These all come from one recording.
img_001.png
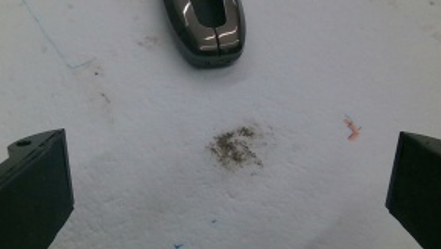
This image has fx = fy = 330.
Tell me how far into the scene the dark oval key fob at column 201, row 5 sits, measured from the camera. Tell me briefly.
Somewhere near 16.9 centimetres.

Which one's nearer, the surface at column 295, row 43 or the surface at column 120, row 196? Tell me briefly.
Closer: the surface at column 120, row 196

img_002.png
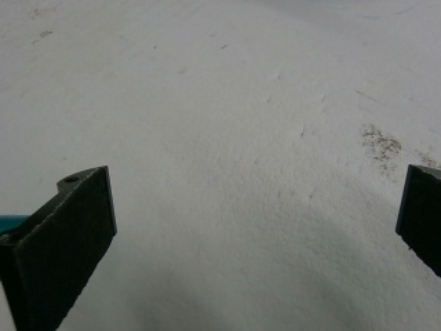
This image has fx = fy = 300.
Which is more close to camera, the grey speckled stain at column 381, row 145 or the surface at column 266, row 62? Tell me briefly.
That would be the grey speckled stain at column 381, row 145.

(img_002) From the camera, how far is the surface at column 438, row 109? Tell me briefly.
It's 15.0 centimetres away.

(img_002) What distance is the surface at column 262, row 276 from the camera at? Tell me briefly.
About 11.3 centimetres.

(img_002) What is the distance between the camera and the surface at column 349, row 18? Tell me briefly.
Somewhere near 19.5 centimetres.

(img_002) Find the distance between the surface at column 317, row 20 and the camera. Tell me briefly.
The surface at column 317, row 20 sits about 19.6 centimetres away.

